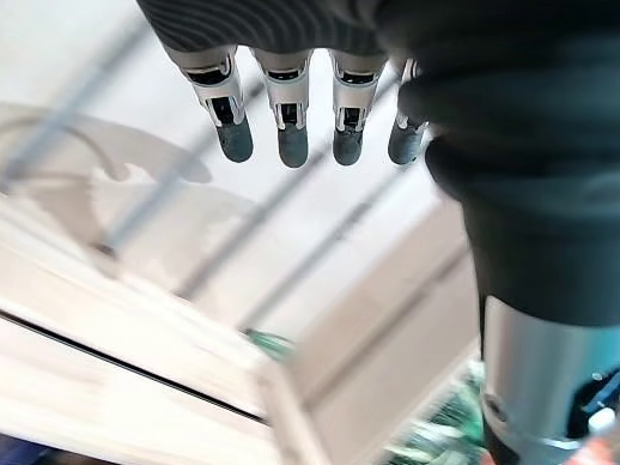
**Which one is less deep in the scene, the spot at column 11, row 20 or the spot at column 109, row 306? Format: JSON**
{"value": "spot at column 11, row 20"}

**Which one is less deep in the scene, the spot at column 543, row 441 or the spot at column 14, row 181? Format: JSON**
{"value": "spot at column 543, row 441"}

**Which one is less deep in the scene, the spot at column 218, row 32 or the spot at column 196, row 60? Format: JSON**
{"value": "spot at column 218, row 32"}

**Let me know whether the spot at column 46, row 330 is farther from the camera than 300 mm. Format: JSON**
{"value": false}

